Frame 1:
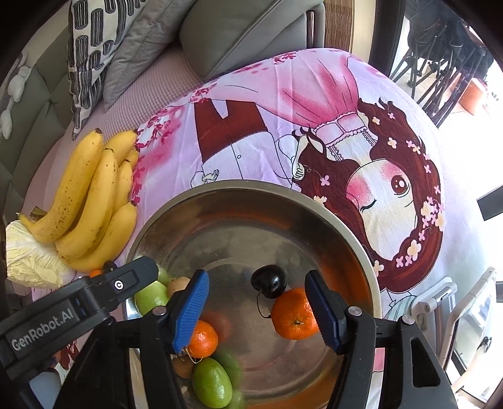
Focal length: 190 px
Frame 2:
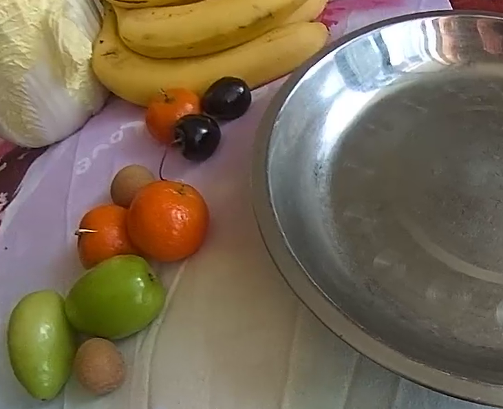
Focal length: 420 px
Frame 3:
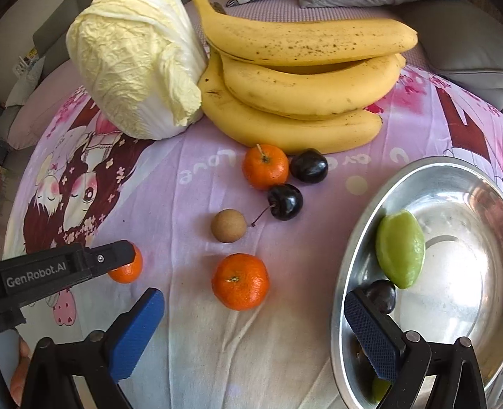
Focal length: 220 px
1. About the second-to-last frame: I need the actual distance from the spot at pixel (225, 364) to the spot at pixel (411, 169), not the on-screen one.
about 129 millimeters
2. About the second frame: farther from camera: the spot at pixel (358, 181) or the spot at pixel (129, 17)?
the spot at pixel (129, 17)
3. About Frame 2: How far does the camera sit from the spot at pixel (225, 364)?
about 166 millimeters
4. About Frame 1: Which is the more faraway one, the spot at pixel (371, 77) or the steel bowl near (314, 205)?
the spot at pixel (371, 77)
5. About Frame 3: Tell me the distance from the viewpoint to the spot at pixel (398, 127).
about 177 millimeters
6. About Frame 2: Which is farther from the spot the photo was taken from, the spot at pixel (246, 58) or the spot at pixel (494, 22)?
the spot at pixel (246, 58)
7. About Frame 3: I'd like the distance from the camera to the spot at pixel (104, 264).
about 118 millimeters
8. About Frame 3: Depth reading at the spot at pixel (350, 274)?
about 117 millimeters
